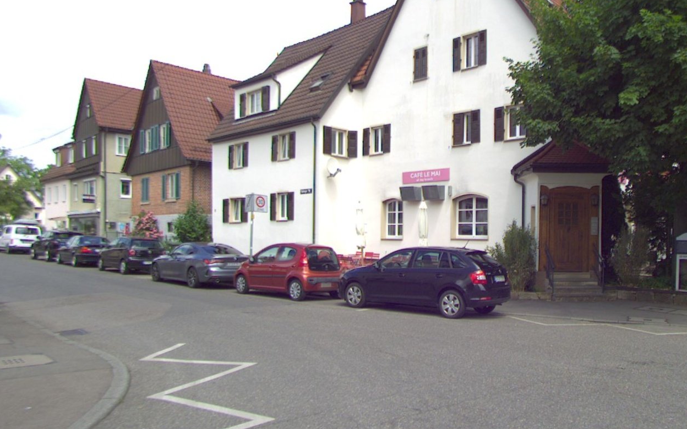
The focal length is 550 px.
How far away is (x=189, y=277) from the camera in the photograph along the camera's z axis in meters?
17.6

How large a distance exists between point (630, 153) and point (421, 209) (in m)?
7.27

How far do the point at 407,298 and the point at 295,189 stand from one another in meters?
11.3

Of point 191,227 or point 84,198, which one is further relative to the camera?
point 84,198

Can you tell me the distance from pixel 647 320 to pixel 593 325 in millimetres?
1646

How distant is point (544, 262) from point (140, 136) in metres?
26.8

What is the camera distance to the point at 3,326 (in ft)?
32.7

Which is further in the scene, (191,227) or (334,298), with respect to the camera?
(191,227)

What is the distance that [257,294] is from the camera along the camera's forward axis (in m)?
15.2

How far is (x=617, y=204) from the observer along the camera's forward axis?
1555 centimetres

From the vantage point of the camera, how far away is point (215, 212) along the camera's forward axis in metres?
27.2

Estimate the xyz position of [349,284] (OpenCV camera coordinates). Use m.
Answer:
(0.15, 1.60, 12.87)

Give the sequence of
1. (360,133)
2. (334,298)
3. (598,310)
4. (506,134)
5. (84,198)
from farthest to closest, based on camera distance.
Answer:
(84,198) > (360,133) > (506,134) > (334,298) > (598,310)

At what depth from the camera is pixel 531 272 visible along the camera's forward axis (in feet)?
48.3

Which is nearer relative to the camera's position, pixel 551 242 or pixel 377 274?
pixel 377 274

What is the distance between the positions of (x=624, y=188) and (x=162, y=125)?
2535 cm

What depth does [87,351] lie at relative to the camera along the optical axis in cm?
771

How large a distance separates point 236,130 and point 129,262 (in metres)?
7.20

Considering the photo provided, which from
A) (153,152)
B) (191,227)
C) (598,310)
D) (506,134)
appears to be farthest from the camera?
(153,152)

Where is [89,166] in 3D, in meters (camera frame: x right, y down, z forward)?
(-17.40, -3.12, 40.36)

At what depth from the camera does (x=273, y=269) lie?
1477cm

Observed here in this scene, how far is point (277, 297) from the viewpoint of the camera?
14.4 m

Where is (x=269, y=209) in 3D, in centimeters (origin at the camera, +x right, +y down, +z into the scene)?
(-306, -16, 2373)
